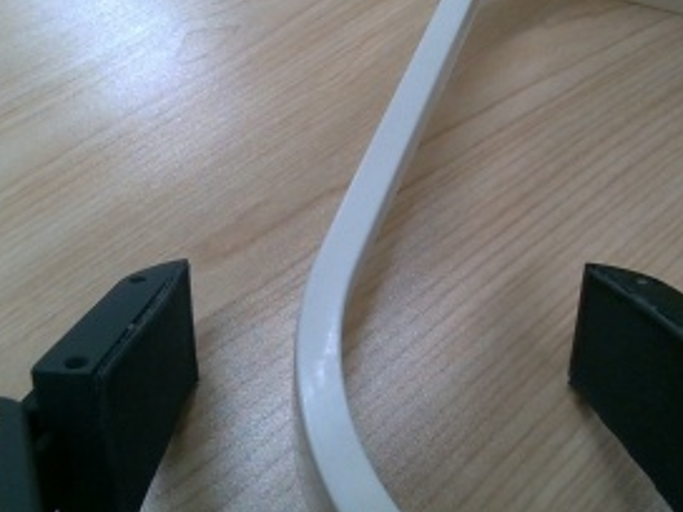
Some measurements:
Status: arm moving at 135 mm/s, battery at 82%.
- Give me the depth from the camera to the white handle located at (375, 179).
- About 8.9 centimeters from the camera.
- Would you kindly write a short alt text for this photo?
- A curved, pale strip runs between the two open black jaws of a gripper over a wood-grain surface.
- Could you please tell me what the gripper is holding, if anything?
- The gripper isn't holding anything, as its jaws are open.
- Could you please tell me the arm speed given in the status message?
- The arm speed is given as 135 mm/s.
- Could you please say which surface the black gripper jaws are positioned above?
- A wood-grain surface
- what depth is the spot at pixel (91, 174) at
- Roughly 12.8 centimeters.
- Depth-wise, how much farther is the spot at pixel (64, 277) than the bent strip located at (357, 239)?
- It's 3.2 centimeters deeper.
